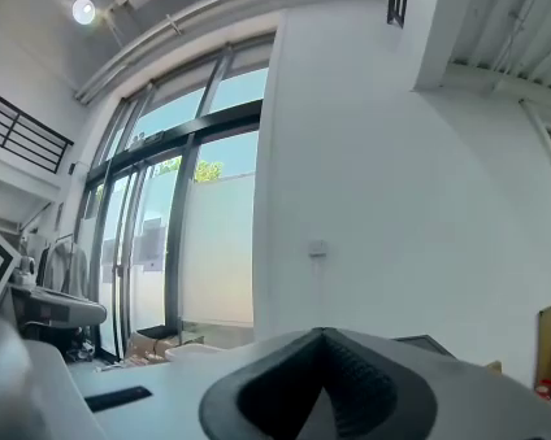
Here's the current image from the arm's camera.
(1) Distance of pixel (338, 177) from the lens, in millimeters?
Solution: I'd say 1114 mm.
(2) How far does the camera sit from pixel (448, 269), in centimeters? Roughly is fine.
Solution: It's about 75 cm away.
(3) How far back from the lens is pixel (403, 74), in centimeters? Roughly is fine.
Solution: It's roughly 119 cm from the lens.
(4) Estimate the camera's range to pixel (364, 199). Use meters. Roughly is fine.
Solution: The depth is 1.03 m.
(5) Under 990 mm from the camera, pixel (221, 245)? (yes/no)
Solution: no
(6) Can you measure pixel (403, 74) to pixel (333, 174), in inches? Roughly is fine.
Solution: I'd say 45 in.
